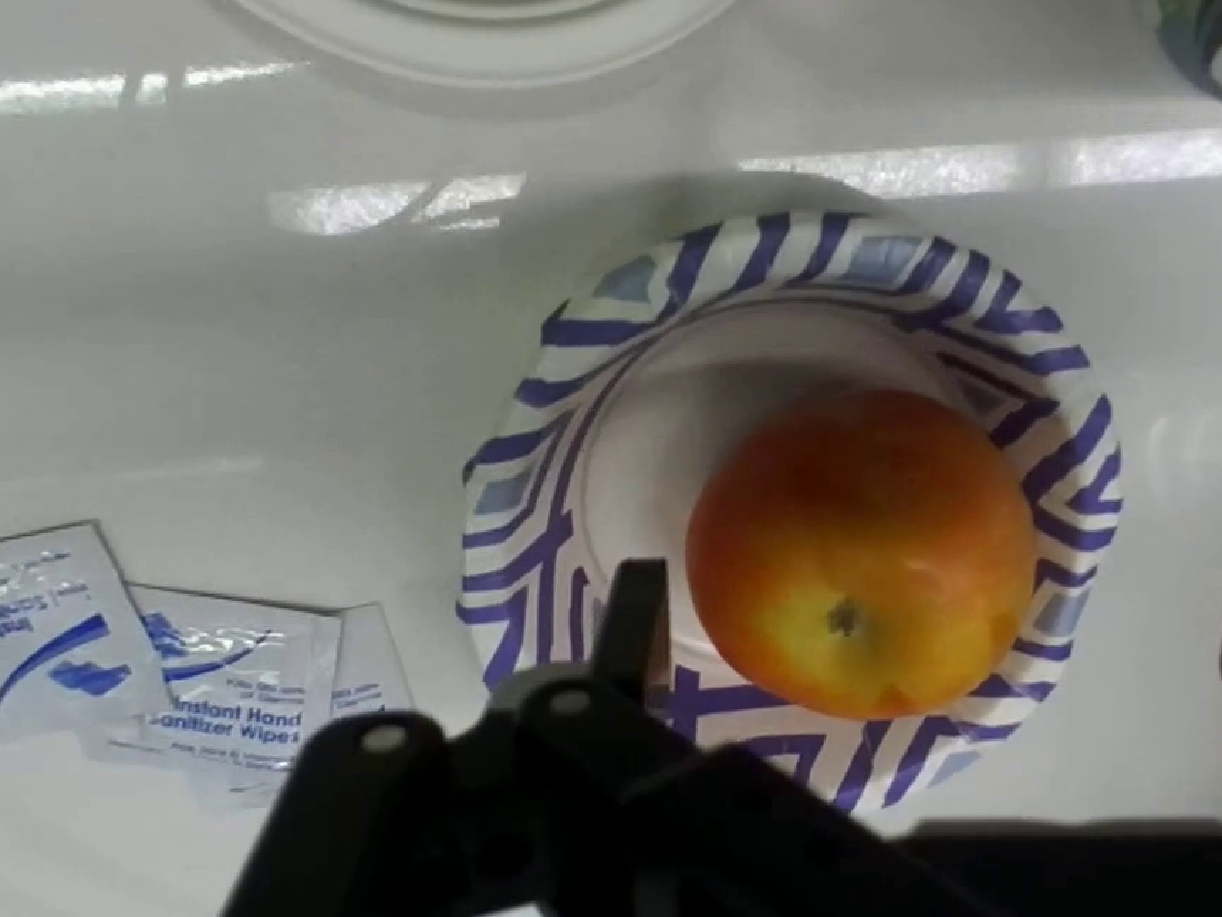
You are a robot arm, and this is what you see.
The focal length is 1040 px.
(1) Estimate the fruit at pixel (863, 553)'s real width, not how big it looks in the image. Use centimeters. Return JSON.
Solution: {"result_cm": 7.3}
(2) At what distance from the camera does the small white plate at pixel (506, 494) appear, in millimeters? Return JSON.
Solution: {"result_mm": 204}
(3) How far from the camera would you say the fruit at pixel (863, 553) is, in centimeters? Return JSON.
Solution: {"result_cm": 20.4}
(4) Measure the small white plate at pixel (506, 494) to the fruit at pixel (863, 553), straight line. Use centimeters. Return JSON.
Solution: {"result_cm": 7.1}
